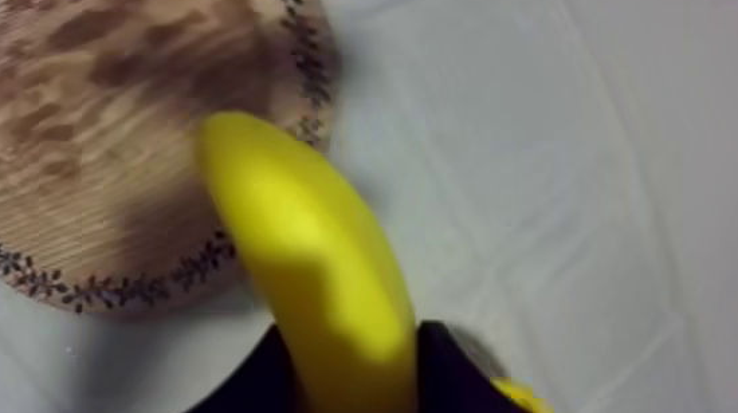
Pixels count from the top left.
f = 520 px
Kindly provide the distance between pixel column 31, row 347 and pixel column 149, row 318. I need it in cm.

9.5 centimetres

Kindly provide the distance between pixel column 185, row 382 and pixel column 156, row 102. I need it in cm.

19.6 centimetres

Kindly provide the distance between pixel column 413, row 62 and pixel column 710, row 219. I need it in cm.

32.8 centimetres

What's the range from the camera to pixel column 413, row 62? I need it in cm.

38.2 centimetres

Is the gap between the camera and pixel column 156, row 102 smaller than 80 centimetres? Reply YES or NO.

YES

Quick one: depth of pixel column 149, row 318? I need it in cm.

33.0 centimetres

